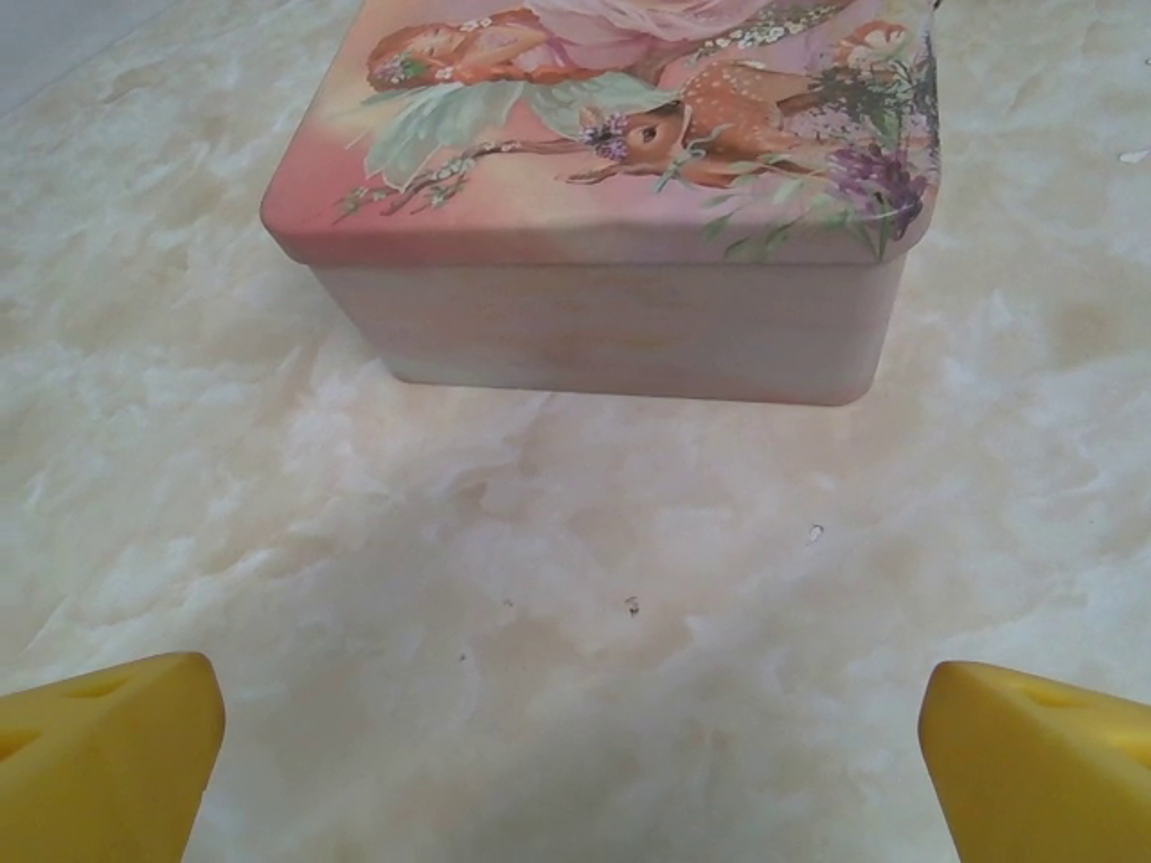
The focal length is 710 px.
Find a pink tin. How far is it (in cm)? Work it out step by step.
Pixel: (588, 196)
Endpoints: (265, 202), (932, 202)
Span in pixels = 932 - 265 = 667 px
Actual span ≈ 17.4 cm
Depth = focal length × actual span / span in pixels = 710 × 17.4 / 667 = 18.5 cm
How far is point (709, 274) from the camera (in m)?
0.177
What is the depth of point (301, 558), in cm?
24.3
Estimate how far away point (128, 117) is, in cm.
41.1
